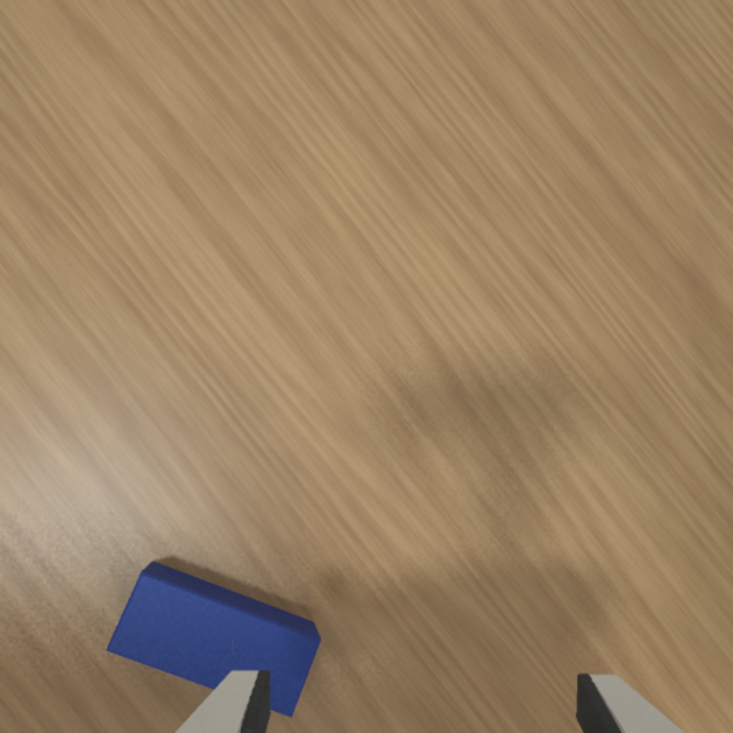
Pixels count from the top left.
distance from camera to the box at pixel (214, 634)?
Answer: Roughly 8 inches.
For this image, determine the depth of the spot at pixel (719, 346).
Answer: Roughly 11 inches.
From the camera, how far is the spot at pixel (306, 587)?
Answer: Roughly 9 inches.
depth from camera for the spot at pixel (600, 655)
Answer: Roughly 10 inches.
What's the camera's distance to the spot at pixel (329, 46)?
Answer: Roughly 11 inches.
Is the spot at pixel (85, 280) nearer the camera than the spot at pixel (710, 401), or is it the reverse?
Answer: The spot at pixel (85, 280).
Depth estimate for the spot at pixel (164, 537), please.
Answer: Roughly 9 inches.
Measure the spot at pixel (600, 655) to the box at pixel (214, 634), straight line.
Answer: Roughly 6 inches.
